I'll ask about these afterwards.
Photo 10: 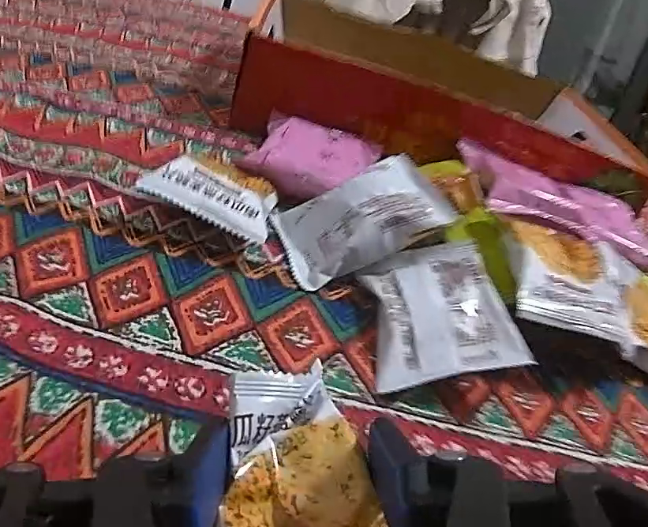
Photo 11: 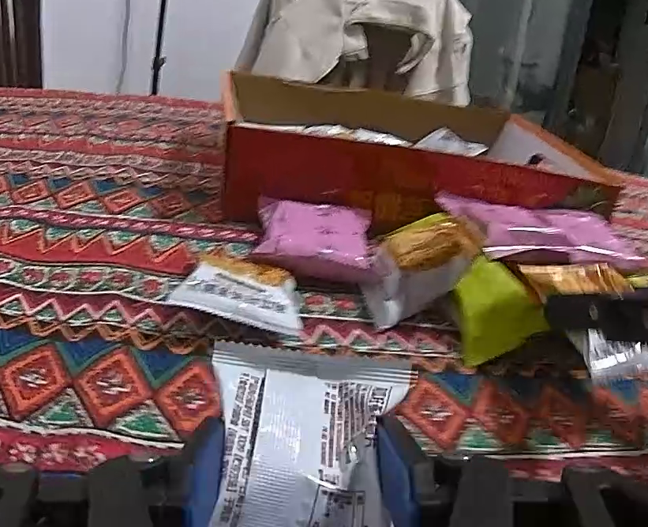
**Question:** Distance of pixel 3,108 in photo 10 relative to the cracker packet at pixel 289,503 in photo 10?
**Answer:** About 31.7 centimeters, straight-line.

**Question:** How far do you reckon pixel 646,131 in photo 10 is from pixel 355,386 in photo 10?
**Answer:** Estimated: 404.6 centimeters.

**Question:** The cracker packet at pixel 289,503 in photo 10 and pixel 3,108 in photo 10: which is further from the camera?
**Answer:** Pixel 3,108 in photo 10.

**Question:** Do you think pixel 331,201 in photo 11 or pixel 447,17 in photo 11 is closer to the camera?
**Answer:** I'd say pixel 331,201 in photo 11.

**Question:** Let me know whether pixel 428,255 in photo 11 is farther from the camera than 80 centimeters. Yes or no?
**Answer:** no

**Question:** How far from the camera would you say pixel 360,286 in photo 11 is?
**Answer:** Maybe 35.4 centimeters.

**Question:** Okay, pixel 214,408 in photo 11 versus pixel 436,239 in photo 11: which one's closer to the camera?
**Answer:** The closer one is pixel 214,408 in photo 11.

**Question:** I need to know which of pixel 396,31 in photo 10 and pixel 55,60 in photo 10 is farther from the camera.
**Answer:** Pixel 396,31 in photo 10 is deeper.

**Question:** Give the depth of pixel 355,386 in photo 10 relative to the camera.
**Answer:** Roughly 22.7 centimeters from the viewpoint.

